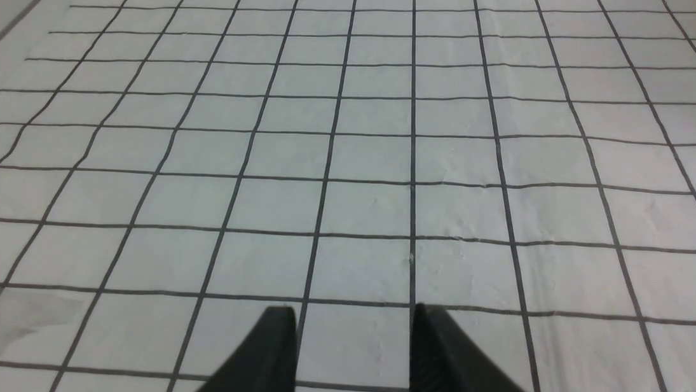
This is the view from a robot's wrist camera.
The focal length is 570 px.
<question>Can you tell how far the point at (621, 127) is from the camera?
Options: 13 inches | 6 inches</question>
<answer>13 inches</answer>
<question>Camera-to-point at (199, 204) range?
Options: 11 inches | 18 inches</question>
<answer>11 inches</answer>
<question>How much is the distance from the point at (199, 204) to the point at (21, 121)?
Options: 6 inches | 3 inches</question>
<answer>6 inches</answer>
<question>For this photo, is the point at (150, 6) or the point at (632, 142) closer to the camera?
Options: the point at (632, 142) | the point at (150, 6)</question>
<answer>the point at (632, 142)</answer>
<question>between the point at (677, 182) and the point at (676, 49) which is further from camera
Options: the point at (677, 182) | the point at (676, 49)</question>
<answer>the point at (676, 49)</answer>
